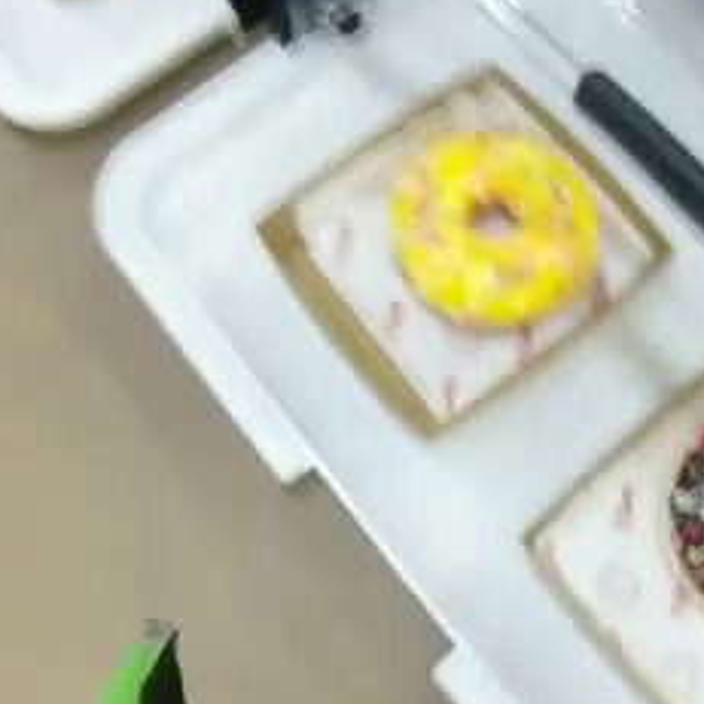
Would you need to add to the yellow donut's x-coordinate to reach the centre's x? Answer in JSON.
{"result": "no"}

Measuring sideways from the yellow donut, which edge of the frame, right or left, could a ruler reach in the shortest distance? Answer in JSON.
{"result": "right"}

